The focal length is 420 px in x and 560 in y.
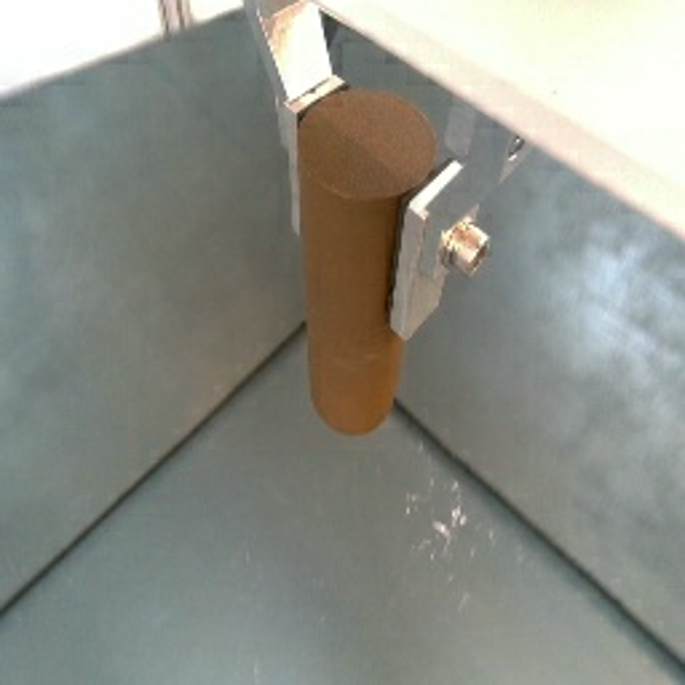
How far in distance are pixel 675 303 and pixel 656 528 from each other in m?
0.106

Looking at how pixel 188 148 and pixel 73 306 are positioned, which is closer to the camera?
pixel 73 306

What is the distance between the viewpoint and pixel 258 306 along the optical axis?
14.27 inches

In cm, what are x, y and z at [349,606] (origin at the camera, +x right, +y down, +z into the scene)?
(1.0, 12.6, 26.8)

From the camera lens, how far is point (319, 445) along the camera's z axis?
33.0cm

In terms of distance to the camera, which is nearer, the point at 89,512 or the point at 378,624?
the point at 378,624

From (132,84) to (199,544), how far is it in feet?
0.836

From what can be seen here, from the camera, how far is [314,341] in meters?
0.163

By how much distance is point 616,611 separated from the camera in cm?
26.9

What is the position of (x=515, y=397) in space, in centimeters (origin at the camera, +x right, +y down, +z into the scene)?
(13.0, 2.8, 30.0)

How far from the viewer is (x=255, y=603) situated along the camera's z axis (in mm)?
268

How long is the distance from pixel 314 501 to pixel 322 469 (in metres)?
0.021

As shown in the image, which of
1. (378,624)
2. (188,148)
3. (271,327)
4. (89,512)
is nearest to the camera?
(378,624)

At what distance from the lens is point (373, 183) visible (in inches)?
4.57

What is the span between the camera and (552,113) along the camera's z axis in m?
0.065

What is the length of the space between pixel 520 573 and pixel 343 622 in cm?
12.2

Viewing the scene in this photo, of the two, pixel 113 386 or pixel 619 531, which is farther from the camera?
pixel 113 386

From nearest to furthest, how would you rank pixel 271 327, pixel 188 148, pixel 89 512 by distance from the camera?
pixel 89 512 → pixel 188 148 → pixel 271 327

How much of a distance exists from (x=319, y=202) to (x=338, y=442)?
0.230 meters

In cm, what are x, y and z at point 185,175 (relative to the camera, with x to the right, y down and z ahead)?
(-11.7, -10.0, 32.8)

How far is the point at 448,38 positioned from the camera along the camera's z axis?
0.076 m

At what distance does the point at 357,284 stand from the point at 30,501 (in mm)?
259

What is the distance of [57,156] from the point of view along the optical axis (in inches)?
10.96
